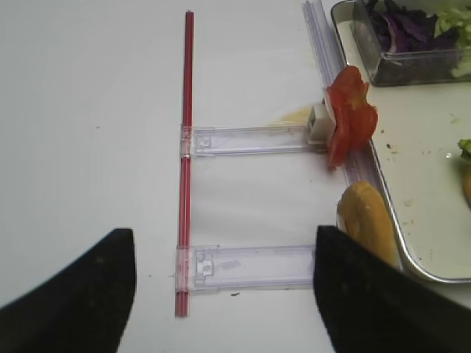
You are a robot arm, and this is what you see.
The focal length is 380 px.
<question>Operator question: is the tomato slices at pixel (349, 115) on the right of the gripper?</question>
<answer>Yes</answer>
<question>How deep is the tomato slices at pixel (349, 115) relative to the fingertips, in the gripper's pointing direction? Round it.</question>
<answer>I'd say 25 centimetres.</answer>
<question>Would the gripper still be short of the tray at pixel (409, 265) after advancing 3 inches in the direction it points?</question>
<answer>Yes</answer>
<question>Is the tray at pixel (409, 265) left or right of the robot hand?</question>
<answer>Right!</answer>
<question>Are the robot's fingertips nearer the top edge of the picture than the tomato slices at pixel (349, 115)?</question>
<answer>No.</answer>
